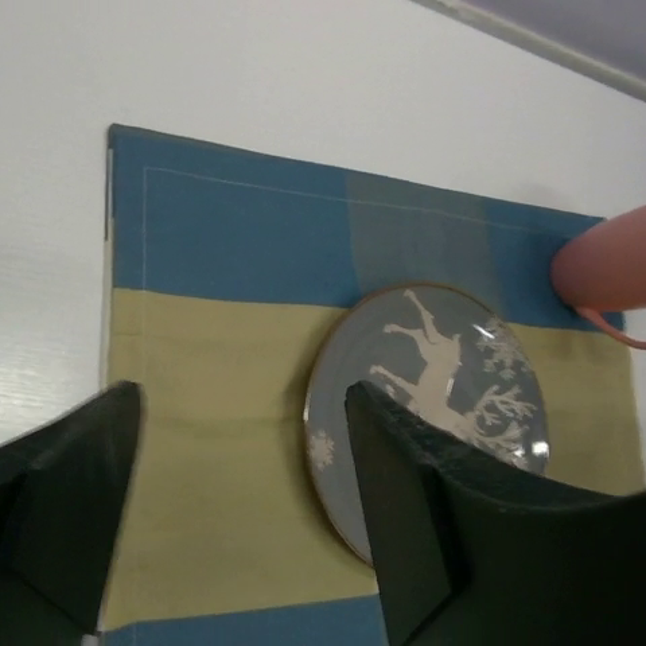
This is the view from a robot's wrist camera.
how far till the fingertips are even with the plate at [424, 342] -> 15.9 cm
Which way must you shift to be aligned with the plate: left or right? -> right
